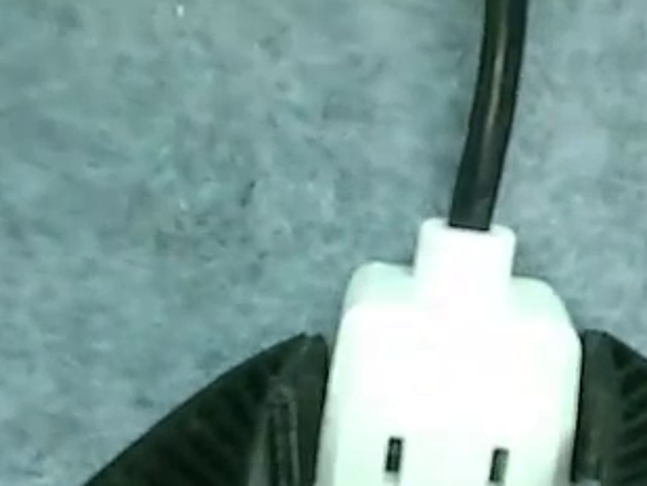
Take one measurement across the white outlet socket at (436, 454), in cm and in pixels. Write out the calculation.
Real size ≈ 2.9 cm
Endpoints: (321, 440), (570, 471)
Apparent size = √((570 − 321)² + (471 − 440)²) = 251 px
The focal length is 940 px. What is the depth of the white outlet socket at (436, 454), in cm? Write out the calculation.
Distance = focal length × real size / apparent size = 940 × 2.9 / 251 = 10.9 cm
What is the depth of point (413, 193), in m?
0.111
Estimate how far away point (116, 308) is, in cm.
11.6
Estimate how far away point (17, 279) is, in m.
0.115
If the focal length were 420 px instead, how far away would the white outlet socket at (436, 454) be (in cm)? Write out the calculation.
Distance = focal length × real size / apparent size = 420 × 2.9 / 251 = 4.9 cm
